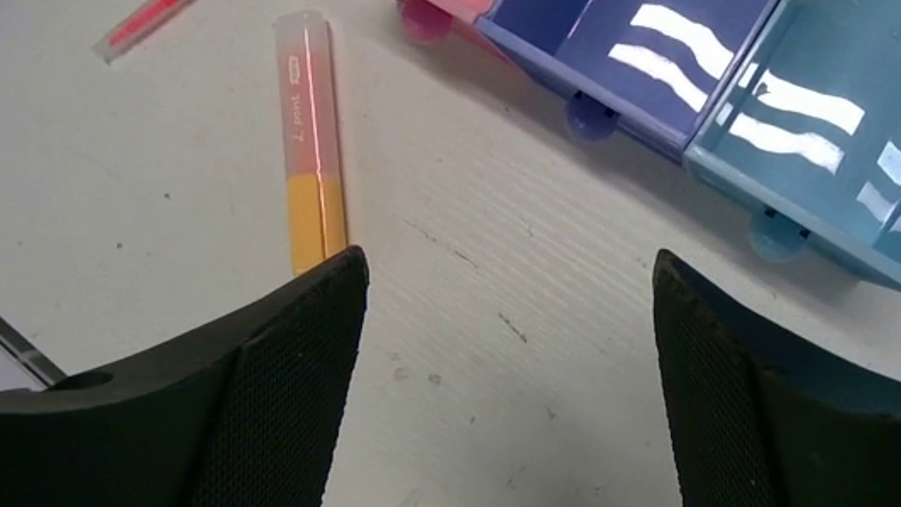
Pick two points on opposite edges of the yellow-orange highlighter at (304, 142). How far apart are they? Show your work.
Physical span: about 2.2 cm
Opposite edges: (285, 144), (337, 140)
Span in the image = sqrt((337 - 285)^2 + (144 - 140)^2) = 52 px
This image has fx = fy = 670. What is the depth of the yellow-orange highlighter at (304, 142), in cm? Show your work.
Distance from the camera = focal length * physical span / span in the image = 670 * 2.2 / 52 = 28.3 cm
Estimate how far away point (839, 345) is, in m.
0.240
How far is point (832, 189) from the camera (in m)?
0.242
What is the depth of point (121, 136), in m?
0.321
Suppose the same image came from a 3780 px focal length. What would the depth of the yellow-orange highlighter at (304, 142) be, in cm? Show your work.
Distance from the camera = focal length * physical span / span in the image = 3780 * 2.2 / 52 = 159.9 cm
